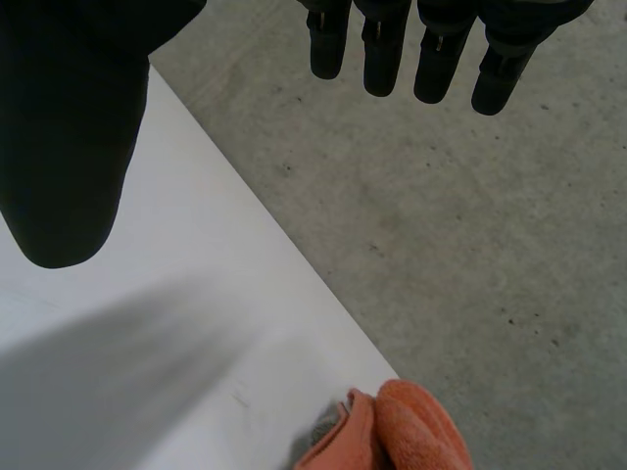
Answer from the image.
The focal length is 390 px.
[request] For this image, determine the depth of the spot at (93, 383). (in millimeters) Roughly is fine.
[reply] 221 mm
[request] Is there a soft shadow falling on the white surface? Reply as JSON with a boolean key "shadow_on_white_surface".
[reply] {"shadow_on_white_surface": true}
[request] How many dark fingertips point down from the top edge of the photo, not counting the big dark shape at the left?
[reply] Four fingertips
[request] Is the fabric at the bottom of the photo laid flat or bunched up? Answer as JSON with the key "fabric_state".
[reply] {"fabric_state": "bunched up"}
